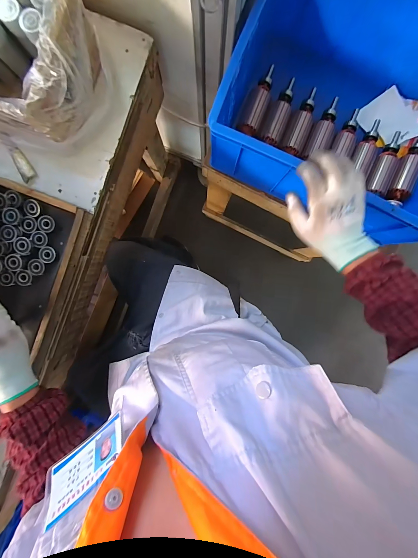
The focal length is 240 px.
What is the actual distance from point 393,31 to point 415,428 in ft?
2.276

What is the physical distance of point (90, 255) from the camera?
52.9 cm

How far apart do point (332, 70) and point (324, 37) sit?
0.246ft

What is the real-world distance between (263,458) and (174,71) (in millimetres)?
754

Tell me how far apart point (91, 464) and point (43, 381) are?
40.8cm

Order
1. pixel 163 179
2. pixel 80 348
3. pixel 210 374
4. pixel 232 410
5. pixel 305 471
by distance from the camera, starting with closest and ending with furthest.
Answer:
pixel 305 471 → pixel 232 410 → pixel 210 374 → pixel 80 348 → pixel 163 179

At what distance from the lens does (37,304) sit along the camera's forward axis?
1.555 ft

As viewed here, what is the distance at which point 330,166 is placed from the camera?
1.159 ft

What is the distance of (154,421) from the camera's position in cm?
25.5

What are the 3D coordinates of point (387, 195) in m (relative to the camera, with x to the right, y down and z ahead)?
(0.408, -0.190, 0.557)

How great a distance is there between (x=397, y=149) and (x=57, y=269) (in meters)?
0.762

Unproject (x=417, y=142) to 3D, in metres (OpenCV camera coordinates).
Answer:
(0.475, -0.311, 0.556)

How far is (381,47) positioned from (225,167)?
0.397 m

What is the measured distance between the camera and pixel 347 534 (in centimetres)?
14.4

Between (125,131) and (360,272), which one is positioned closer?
(360,272)

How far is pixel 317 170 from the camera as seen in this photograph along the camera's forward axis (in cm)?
36.1

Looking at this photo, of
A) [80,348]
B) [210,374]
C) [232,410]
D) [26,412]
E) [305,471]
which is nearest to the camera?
[305,471]

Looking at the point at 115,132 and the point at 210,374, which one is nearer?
the point at 210,374

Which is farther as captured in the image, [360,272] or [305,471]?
[360,272]

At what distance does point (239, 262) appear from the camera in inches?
45.15

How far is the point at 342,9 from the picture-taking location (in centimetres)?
47.0

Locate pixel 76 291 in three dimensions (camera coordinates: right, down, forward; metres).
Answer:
(-0.288, 0.027, 0.531)

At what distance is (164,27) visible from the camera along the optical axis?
461 millimetres
